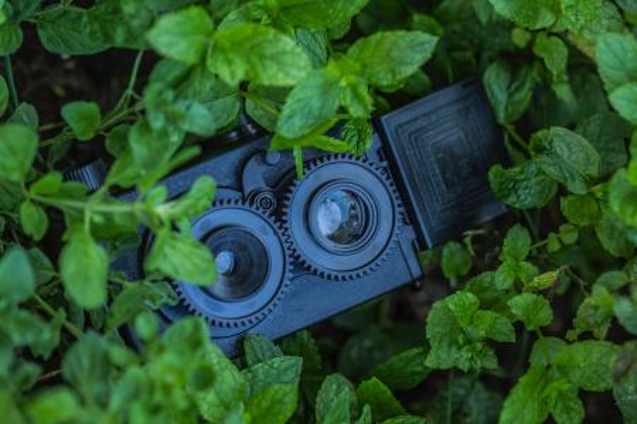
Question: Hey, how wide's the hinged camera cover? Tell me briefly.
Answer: Roughly 4.4 cm.

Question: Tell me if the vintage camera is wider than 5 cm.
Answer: yep

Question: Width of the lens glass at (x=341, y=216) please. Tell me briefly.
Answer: Something like 2.2 cm.

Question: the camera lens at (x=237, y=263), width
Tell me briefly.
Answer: It measures about 2.7 cm.

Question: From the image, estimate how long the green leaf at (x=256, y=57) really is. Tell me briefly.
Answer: 3.4 cm end to end.

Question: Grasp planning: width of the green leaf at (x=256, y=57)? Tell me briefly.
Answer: 1.9 cm wide.

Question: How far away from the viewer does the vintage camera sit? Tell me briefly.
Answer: Roughly 58.4 cm from the viewpoint.

